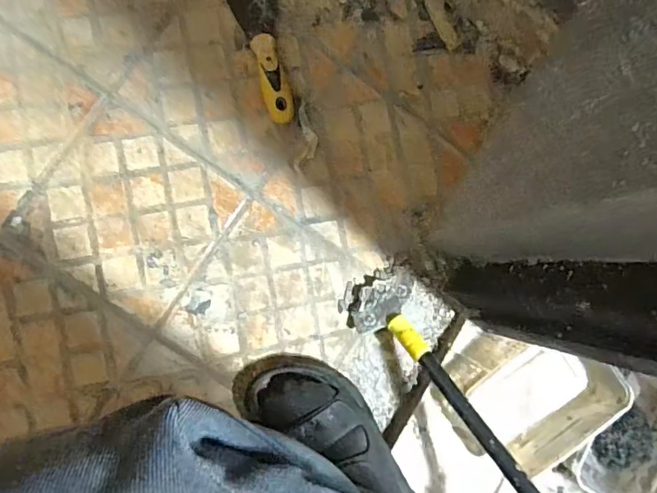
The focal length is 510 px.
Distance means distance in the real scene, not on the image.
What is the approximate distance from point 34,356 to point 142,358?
0.116 metres

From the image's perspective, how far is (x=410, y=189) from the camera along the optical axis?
2.081ft

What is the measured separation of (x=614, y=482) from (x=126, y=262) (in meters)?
0.653

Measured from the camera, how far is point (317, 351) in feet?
2.000

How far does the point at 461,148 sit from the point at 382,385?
31.5cm

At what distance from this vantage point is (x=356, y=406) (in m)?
0.562

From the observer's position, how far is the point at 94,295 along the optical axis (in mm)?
574

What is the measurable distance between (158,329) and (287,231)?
0.609ft

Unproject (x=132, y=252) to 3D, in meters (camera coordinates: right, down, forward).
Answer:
(-0.225, 0.007, 0.584)

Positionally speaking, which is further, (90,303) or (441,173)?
(441,173)

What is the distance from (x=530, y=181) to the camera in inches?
18.18

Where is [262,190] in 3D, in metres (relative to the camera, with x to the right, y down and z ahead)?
(-0.080, -0.067, 0.609)

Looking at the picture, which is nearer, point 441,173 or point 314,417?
point 314,417

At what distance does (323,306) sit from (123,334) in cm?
23.2

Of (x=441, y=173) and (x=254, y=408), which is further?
(x=441, y=173)

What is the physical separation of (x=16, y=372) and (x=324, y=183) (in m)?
0.409

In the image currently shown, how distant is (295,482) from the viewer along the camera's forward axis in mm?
196

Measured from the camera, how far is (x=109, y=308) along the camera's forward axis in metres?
0.576

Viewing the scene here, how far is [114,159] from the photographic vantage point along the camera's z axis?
585 millimetres

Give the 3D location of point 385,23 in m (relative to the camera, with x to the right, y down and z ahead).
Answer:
(0.073, -0.284, 0.639)

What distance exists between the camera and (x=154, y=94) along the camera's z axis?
0.593 m
